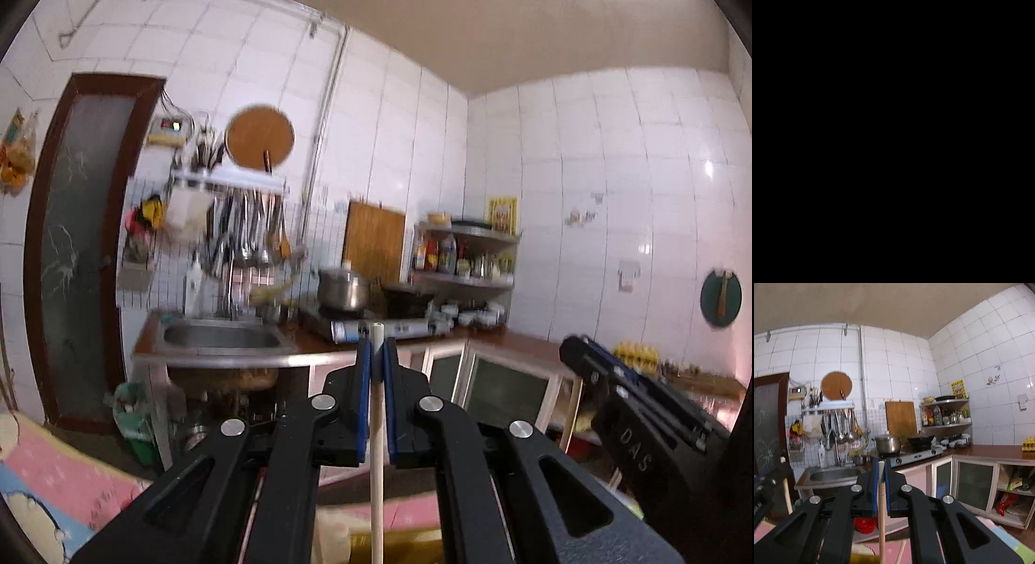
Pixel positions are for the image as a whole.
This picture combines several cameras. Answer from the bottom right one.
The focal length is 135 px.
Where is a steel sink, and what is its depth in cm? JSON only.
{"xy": [834, 473], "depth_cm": 109.4}
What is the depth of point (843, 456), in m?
1.414
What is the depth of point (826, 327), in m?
1.447
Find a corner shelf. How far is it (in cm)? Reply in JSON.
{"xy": [947, 426], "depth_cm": 160.0}
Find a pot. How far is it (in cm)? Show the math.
Pixel: (887, 444)
Opposite edges: (876, 443), (899, 442)
Apparent span = sqrt((899 - 876)^2 + (443 - 442)^2) = 23 px
Actual span: about 22.6 cm
Depth = focal length * actual span / apparent span = 135 * 22.6 / 23 = 132.7 cm
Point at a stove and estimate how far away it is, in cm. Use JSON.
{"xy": [915, 458], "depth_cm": 121.0}
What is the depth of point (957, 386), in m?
1.764
